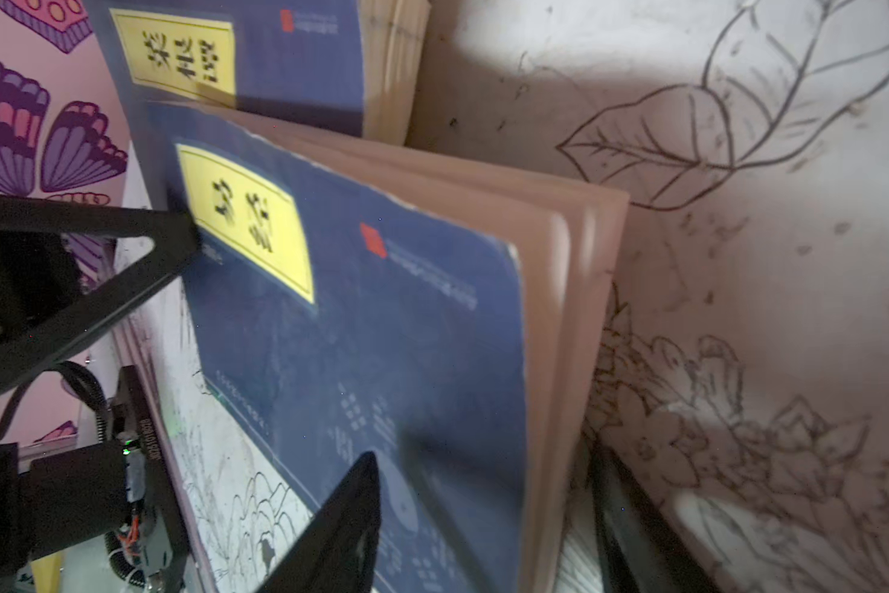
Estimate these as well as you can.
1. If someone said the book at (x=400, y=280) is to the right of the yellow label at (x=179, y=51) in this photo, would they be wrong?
no
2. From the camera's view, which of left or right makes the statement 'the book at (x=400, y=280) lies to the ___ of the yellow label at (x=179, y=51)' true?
right
